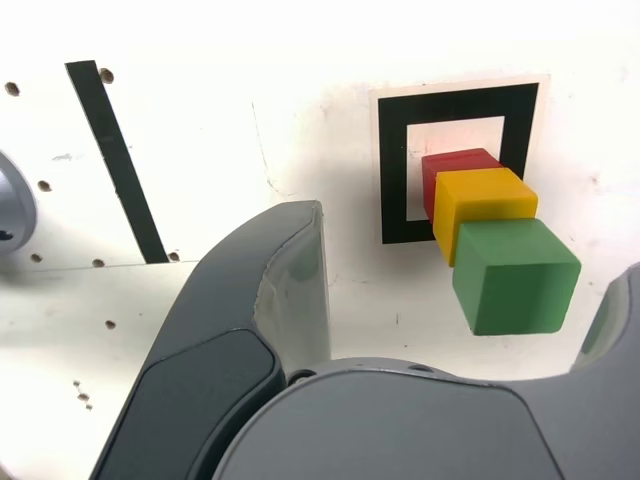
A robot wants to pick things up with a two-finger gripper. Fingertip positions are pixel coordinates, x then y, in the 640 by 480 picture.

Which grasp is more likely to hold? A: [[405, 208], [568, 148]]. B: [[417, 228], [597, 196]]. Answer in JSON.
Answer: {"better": "B", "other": "misses"}

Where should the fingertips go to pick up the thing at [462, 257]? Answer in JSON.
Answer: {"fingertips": [[427, 282], [575, 240]]}

